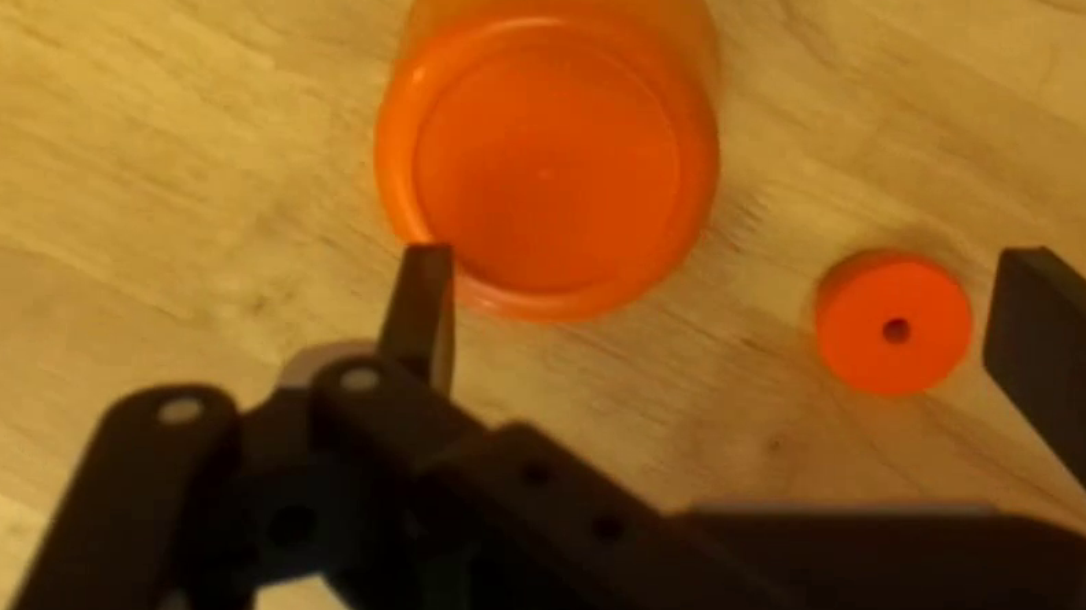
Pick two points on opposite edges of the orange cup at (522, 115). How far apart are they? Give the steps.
Physical size ≈ 5.3 cm
Edge pixels: (380, 115), (713, 115)
Apparent size = 713 − 380 = 333 px
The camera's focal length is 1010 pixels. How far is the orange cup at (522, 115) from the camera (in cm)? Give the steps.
Distance from the camera = focal length × physical size / apparent size = 1010 × 5.3 / 333 = 16.1 cm
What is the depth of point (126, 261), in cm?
26.3
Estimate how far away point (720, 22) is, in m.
0.24
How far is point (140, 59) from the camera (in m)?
0.25
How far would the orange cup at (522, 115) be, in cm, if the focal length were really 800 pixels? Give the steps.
Distance from the camera = focal length × physical size / apparent size = 800 × 5.3 / 333 = 12.7 cm
